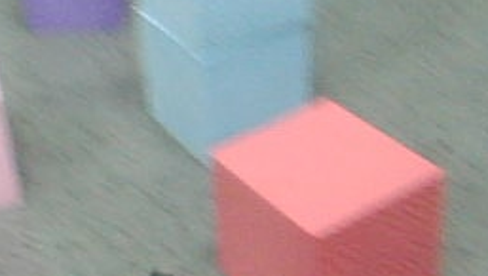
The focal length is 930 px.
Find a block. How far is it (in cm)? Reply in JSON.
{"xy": [329, 210], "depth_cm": 31.9}
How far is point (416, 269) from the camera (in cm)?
35.1
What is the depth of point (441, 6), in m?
0.56
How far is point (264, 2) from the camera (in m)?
0.41
